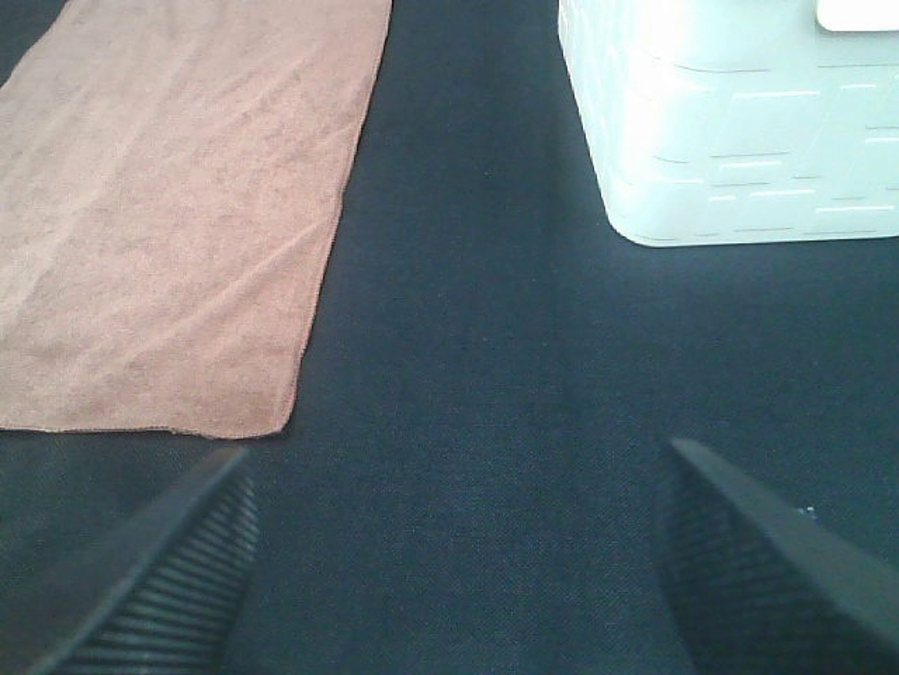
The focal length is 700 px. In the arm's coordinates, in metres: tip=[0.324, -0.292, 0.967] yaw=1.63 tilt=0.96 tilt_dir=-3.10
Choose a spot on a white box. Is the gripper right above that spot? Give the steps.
White box: pixel (740, 120)
Where the gripper would land: below the picture
Error right in the picture ≈ 0.171 m
Error up in the picture ≈ 0.268 m
Picture right, in the arm's axes = (cos(yaw), sin(yaw)) = (cos(1.63), sin(1.63)) = (-0.059, 0.998)
Picture up, in the arm's axes = (-sin(yaw), cos(yaw)) = (-0.998, -0.059)
Move = error right · picture right + error up · picture up = 0.171 · (-0.059, 0.998) + 0.268 · (-0.998, -0.059) = (-0.278, 0.155) m
Target = tip + move = (0.324, -0.292) + (-0.278, 0.155) = (0.046, -0.137) m
Length of the move = √((-0.278)² + 0.155²) = 0.318 m
Lined up (within 0.02 m)? 0.318 ≥ 0.02, so no
